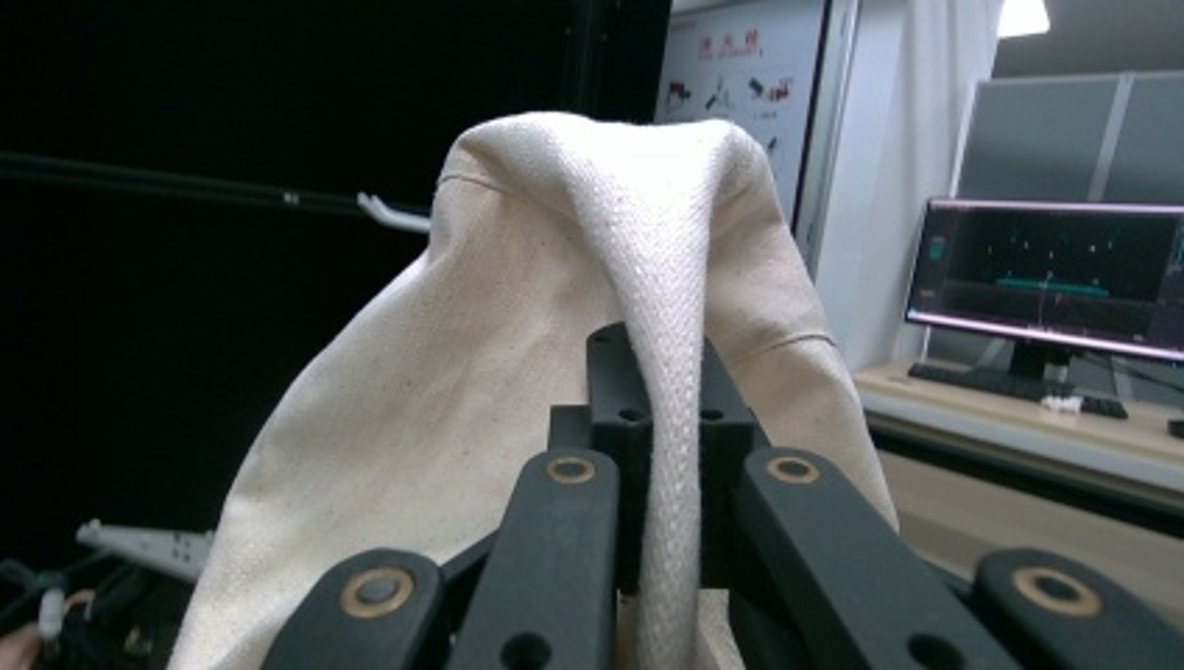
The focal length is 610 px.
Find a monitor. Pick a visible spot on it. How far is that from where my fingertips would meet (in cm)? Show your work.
Where the fingertips would meet: pixel (638, 369), depth ≈ 11.2 cm
Monitor: pixel (1054, 274), depth ≈ 153.0 cm
Ahead = object depth − fingertip depth = 153.0 − 11.2 = 141.8 cm
Right of the fingertips ≈ 116.8 cm
Down from the fingertips ≈ -15.7 cm
Straight-line distance = √(ahead² + right² + down²) = √(141.8² + 116.8² + (-15.7)²) = 184.4 cm
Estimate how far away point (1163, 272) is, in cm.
140.0
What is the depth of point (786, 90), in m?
1.495
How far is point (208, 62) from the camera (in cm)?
101.1
